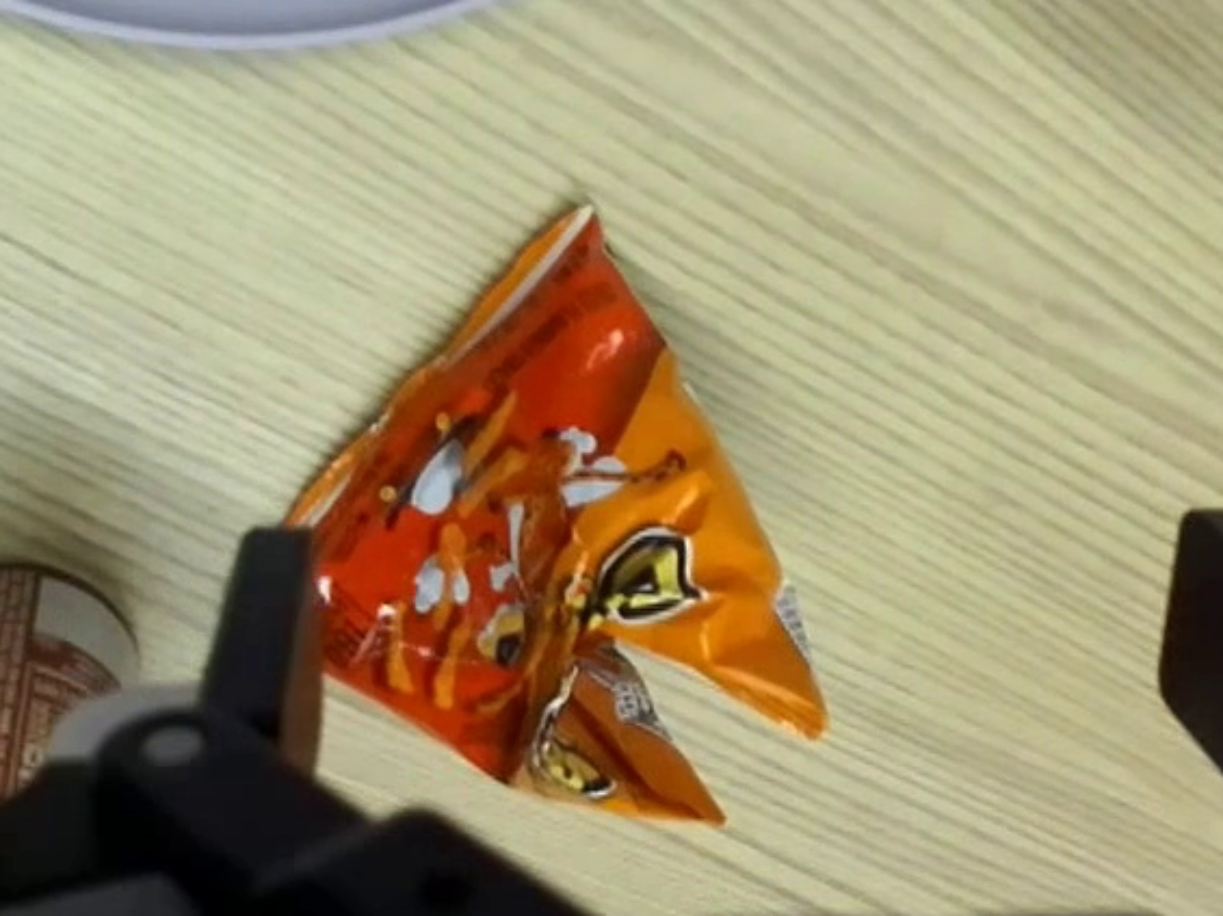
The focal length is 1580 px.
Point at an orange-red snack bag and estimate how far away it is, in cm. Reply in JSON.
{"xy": [533, 525], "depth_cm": 31.5}
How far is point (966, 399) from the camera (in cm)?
37.6
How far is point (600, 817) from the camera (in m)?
0.41
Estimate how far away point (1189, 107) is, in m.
0.36
